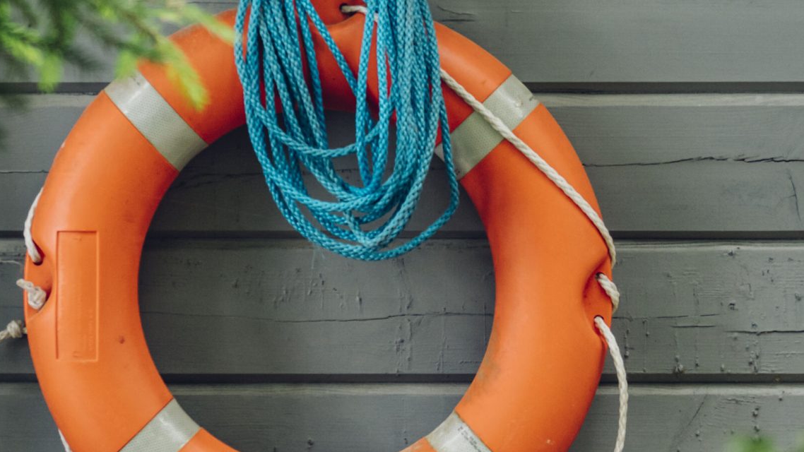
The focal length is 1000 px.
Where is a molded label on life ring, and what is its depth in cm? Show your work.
Location: (77, 295)
Opposite edges: (77, 230), (77, 360)
Apparent size = 360 - 230 = 130 px
Physical size ≈ 16.5 cm
Distance from the camera = focal length × physical size / apparent size = 1000 × 16.5 / 130 = 126.9 cm
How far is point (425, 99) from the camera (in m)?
1.227
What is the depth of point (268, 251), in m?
1.431
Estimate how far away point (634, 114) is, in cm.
142.4
